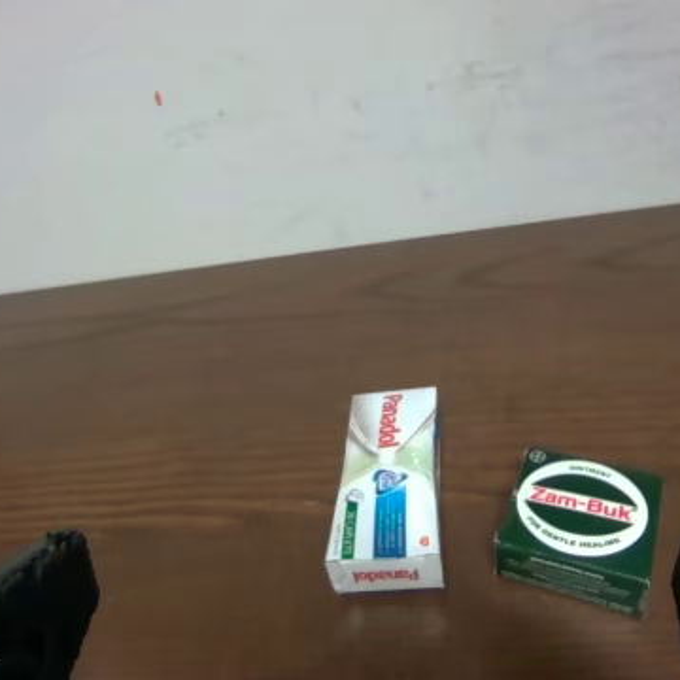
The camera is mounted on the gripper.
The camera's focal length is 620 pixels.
Question: Horizontal direction for moving the white Panadol box at pixel (384, 548) to the green Zam-Buk box at pixel (577, 535)? (left/right)
(A) left
(B) right
Answer: B

Question: If the camera-carrying gripper advances 30 cm, do the fingertips stop short of the point even with the white Panadol box at pixel (384, 548)?
(A) Yes
(B) No
Answer: B

Question: Does a 27 cm forward stroke of the gripper carry the fingertips past the green Zam-Buk box at pixel (577, 535)?
(A) Yes
(B) No
Answer: A

